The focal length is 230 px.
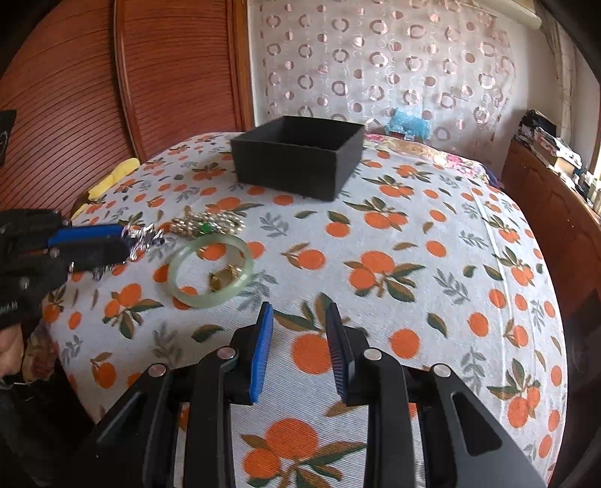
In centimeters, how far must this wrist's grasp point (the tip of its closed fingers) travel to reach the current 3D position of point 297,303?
2.4

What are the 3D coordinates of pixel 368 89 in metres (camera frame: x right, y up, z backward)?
(0.588, 1.395, -1.543)

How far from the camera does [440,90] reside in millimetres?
1269

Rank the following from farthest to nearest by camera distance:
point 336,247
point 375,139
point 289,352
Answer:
point 375,139
point 336,247
point 289,352

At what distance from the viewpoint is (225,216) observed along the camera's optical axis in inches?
8.48

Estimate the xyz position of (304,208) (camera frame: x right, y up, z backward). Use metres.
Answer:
(0.005, 0.045, -0.228)

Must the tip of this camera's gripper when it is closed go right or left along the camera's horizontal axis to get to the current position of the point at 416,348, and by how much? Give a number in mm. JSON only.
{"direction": "right", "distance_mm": 73}

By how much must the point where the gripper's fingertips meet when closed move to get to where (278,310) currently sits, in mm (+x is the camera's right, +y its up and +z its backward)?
(-15, -1, -21)

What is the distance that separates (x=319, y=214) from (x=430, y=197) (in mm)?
146

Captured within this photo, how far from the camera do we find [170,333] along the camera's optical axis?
0.135 meters

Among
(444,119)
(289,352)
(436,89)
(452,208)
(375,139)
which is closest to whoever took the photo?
(289,352)

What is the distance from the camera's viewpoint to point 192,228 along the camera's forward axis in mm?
200

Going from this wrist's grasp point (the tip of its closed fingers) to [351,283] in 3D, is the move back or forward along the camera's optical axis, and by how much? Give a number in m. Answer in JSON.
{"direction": "forward", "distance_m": 0.034}

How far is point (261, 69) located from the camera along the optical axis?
5.582ft

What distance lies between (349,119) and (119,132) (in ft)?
5.992

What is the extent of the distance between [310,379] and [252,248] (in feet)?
0.377

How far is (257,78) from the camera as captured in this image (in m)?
1.786

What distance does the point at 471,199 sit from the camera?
24.9 cm

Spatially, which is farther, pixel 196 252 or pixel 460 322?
pixel 196 252

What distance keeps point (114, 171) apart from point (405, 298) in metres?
0.772

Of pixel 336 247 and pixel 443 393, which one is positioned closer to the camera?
pixel 443 393

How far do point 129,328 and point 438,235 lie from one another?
283 mm

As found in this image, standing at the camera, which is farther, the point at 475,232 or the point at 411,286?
the point at 475,232

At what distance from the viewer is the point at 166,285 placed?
6.46 inches

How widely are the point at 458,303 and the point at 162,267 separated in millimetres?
245

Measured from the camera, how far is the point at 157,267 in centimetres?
17.7

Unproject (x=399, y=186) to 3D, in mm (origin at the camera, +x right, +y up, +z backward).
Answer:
(124, 83, -260)
